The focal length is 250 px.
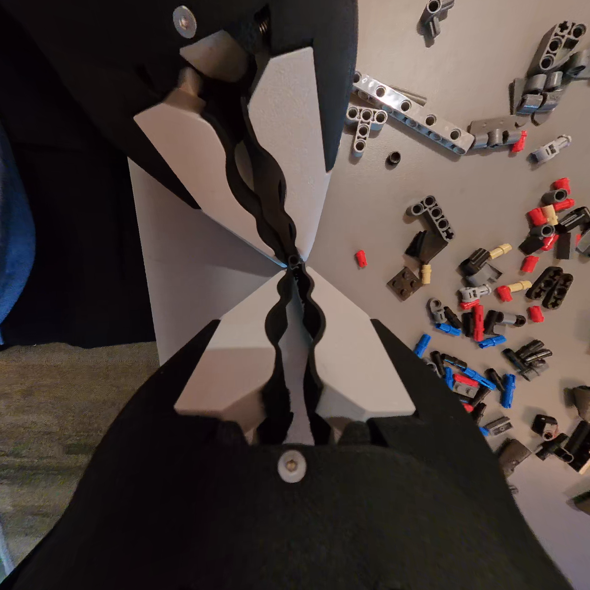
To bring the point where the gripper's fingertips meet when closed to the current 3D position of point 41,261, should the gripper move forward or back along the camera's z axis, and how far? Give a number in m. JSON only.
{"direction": "forward", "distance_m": 0.119}

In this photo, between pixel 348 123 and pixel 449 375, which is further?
pixel 449 375

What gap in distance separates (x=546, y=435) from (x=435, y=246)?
15.5 cm

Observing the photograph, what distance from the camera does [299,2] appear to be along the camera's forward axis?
0.222 ft

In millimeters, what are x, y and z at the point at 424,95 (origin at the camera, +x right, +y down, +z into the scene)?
(75, -116, 144)

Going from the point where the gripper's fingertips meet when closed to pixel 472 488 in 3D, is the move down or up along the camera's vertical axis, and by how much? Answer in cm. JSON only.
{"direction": "down", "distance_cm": 5.4}

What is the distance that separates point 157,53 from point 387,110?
0.407 ft

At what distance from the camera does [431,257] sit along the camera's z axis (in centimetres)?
14.9

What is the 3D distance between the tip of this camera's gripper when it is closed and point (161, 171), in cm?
8.3

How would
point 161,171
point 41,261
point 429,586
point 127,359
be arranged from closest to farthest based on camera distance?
point 429,586
point 161,171
point 41,261
point 127,359

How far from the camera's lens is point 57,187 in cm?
25.7

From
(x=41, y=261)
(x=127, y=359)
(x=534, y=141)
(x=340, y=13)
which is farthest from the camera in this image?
(x=127, y=359)

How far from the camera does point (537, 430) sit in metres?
0.171

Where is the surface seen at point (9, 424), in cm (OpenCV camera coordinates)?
(-131.3, 59.4, 113.9)

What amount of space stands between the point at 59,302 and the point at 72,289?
26 mm

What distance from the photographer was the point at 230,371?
73 millimetres

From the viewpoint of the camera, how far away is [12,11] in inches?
2.54

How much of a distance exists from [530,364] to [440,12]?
0.699 feet

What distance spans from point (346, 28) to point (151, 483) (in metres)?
0.123

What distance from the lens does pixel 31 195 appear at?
0.251 meters

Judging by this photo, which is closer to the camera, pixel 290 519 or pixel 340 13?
pixel 290 519

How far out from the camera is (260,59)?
0.081 meters

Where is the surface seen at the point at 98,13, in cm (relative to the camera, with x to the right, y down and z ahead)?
(-5.2, -7.4, 6.5)

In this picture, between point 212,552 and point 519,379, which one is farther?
point 519,379

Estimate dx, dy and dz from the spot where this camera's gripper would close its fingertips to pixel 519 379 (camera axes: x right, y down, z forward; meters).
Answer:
(0.153, 0.072, 0.017)

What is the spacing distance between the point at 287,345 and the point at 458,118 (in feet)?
0.576

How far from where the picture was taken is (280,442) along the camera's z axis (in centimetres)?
19.0
